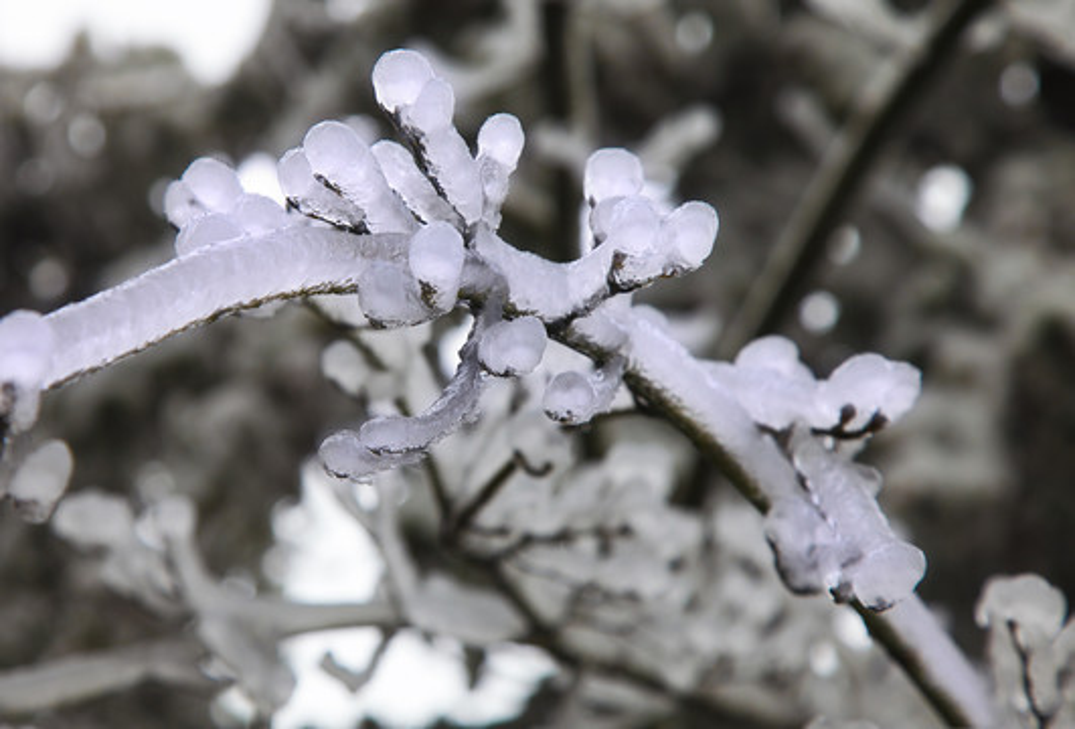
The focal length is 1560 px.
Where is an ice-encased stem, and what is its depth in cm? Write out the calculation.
Pixel: (209, 292)
Edges: (59, 341), (403, 235)
Span in the image = √((403 − 59)² + (341 − 235)²) = 360 px
True span ≈ 6.3 cm
Depth = focal length × true span ÷ span in the image = 1560 × 6.3 ÷ 360 = 27.3 cm
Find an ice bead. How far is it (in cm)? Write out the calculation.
Pixel: (355, 175)
Edges: (314, 126), (403, 231)
Span in the image = √((403 − 314)² + (231 − 126)²) = 138 px
True span ≈ 2.5 cm
Depth = focal length × true span ÷ span in the image = 1560 × 2.5 ÷ 138 = 28.3 cm
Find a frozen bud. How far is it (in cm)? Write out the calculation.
Pixel: (438, 264)
Edges: (436, 223), (440, 308)
Span in the image = √((440 − 436)² + (308 − 223)²) = 85 px
True span ≈ 1.5 cm
Depth = focal length × true span ÷ span in the image = 1560 × 1.5 ÷ 85 = 27.5 cm
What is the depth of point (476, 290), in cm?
29.3
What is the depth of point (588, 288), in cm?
30.1
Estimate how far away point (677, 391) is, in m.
0.33
